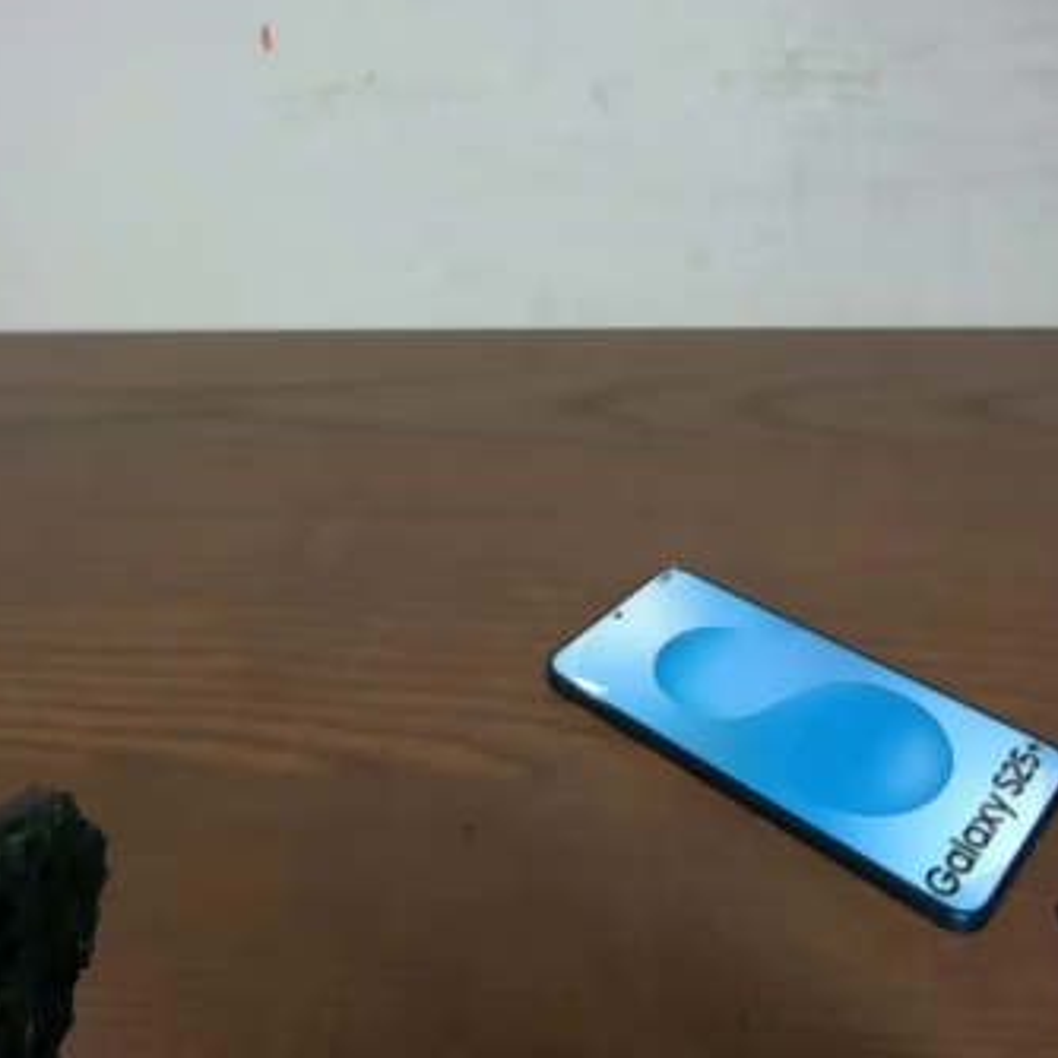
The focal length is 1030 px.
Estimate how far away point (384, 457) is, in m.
0.492
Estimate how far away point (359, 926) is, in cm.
27.4
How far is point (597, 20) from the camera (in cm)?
53.5
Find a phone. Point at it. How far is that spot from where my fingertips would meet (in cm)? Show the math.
Where the fingertips would meet: pixel (580, 852), depth: about 9.5 cm
Phone: pixel (910, 783), depth: about 30.3 cm
Forward = object depth - fingertip depth = 30.3 - 9.5 = 20.8 cm
Right of the fingertips: about 9.5 cm
Down from the fingertips: about 5.4 cm
Distance = sqrt(forward^2 + right^2 + down^2) = sqrt(20.8^2 + 9.5^2 + 5.4^2) = 23.5 cm
